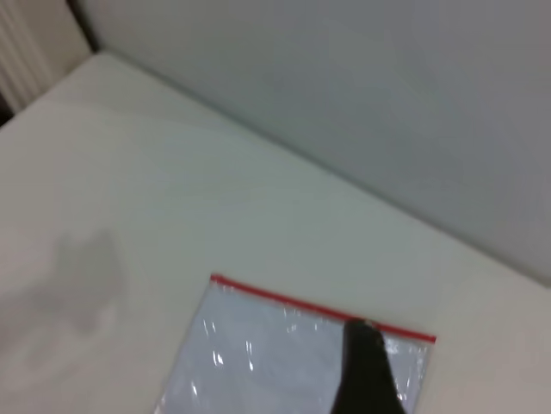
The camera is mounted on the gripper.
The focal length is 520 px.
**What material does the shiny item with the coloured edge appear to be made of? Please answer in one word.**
Plastic

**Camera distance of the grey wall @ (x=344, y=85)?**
Maybe 66.6 cm.

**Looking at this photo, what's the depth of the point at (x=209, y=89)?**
It's about 91.6 cm away.

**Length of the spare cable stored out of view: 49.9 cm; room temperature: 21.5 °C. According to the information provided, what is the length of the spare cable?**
The spare cable is 49.9 cm long.

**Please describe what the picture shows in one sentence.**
A clear plastic bag with a red strip along its top edge lies on a pale, flat surface beside a grey vertical panel, with a dark gripper finger visible at the bottom of the frame.

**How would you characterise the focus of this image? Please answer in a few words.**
Soft and slightly blurry.

